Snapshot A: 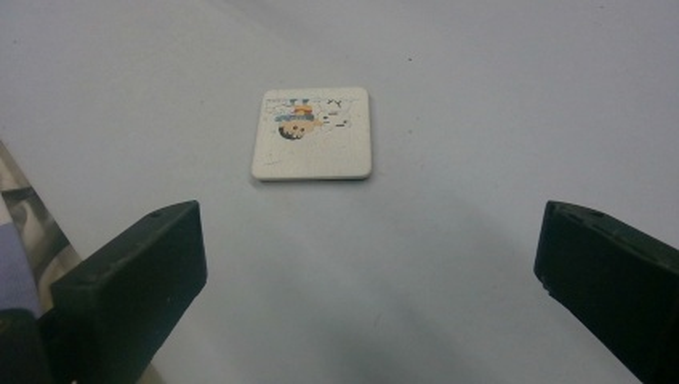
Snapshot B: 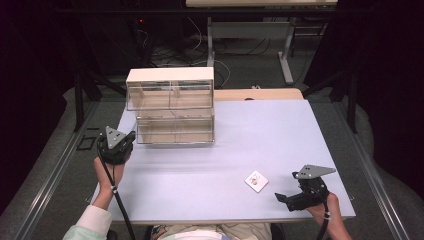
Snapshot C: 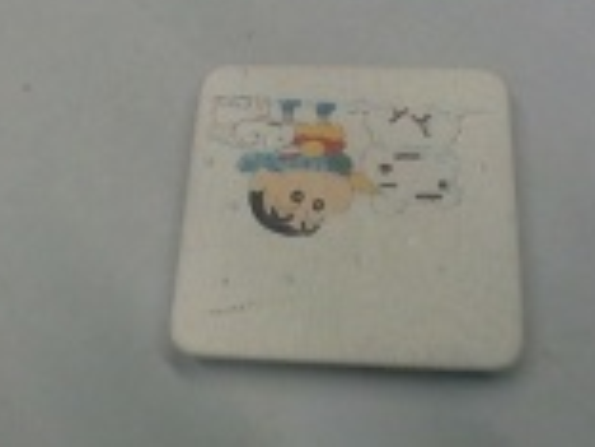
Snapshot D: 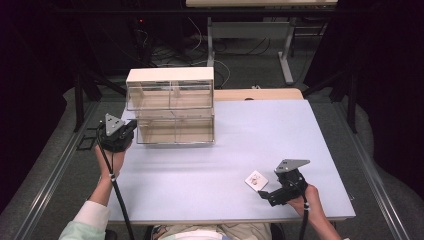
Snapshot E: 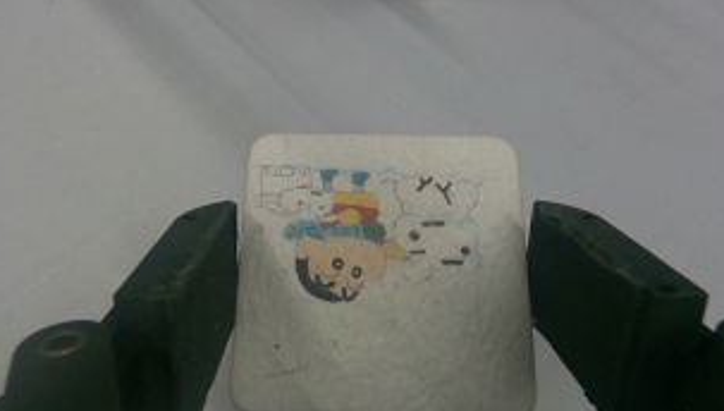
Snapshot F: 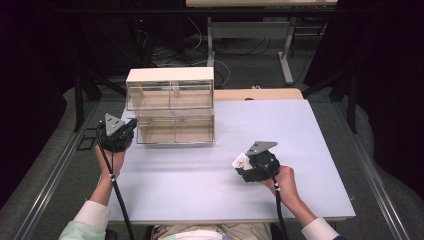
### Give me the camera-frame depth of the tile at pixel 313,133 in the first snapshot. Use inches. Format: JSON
{"answer_in": 6.9}

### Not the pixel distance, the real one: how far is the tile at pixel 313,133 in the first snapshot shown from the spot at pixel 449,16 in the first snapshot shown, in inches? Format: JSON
{"answer_in": 5.1}

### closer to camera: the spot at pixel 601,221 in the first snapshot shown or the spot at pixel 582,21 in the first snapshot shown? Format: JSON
{"answer": "spot at pixel 601,221 in the first snapshot shown"}

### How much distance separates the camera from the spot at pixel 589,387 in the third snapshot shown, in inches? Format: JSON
{"answer_in": 5.4}

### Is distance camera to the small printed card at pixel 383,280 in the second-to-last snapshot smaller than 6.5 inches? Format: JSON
{"answer": true}

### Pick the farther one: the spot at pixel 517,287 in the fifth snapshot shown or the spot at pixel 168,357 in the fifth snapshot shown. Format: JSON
{"answer": "spot at pixel 517,287 in the fifth snapshot shown"}

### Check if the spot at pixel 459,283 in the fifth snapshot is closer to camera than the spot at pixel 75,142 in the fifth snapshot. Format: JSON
{"answer": true}

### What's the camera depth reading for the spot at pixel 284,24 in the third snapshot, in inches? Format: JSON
{"answer_in": 6.7}

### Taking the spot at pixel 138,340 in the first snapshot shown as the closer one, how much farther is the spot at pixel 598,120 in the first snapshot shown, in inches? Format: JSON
{"answer_in": 4.5}

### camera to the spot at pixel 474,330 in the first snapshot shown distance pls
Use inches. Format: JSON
{"answer_in": 5.2}

